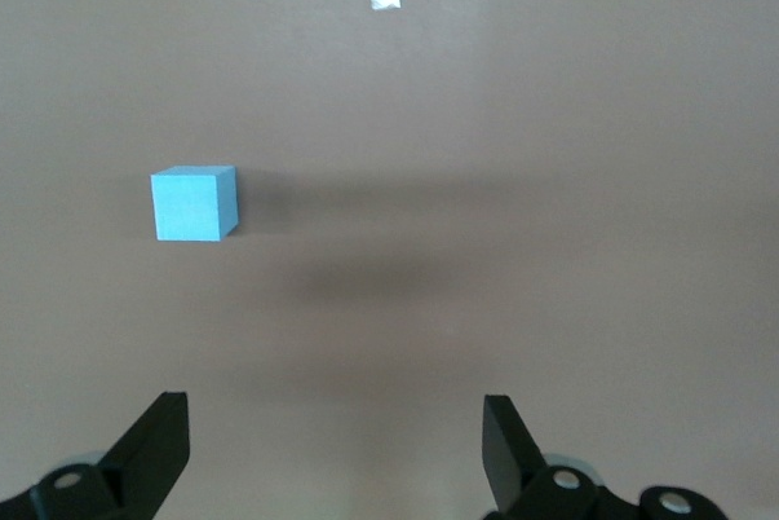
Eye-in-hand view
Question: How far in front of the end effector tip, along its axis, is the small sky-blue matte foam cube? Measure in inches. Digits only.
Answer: 11.6

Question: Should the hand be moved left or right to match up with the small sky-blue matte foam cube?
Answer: left

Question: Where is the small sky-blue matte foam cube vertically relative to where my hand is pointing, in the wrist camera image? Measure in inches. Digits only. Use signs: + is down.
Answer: -2.1

